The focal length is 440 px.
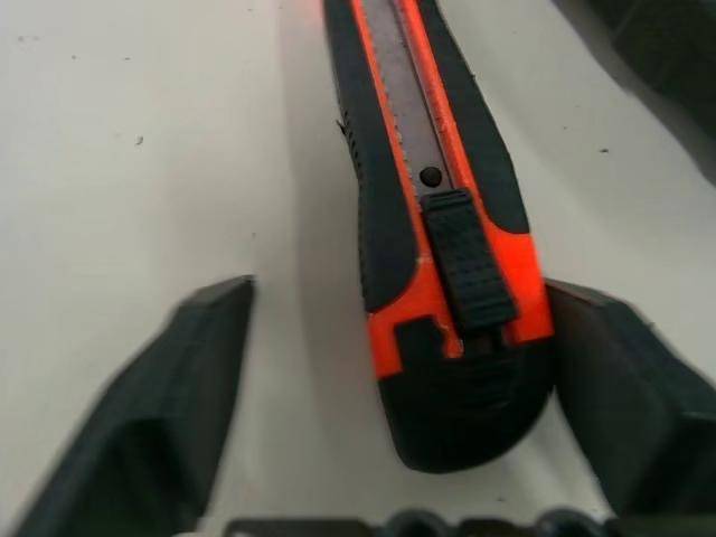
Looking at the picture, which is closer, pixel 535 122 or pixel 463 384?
pixel 463 384

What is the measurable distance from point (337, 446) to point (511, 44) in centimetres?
11.2

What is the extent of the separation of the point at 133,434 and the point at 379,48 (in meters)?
0.096

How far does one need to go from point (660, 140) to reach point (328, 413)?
0.107 m

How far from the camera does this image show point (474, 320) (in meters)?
0.081

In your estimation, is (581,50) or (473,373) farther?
(581,50)

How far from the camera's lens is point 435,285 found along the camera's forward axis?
3.32 inches

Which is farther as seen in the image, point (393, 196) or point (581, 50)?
point (581, 50)

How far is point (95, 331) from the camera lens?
0.317ft

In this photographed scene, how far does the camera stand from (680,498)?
63mm

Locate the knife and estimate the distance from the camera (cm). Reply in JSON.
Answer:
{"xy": [432, 224], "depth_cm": 8.8}

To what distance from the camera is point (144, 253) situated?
0.103 meters

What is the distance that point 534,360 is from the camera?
0.082 meters

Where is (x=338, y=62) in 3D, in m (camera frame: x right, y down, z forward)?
(-0.005, -0.050, 0.106)

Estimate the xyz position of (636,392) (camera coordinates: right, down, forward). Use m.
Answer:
(0.041, 0.018, 0.065)

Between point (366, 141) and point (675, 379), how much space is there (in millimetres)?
71

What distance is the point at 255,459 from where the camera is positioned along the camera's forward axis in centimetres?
9.0

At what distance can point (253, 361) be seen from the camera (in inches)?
3.76
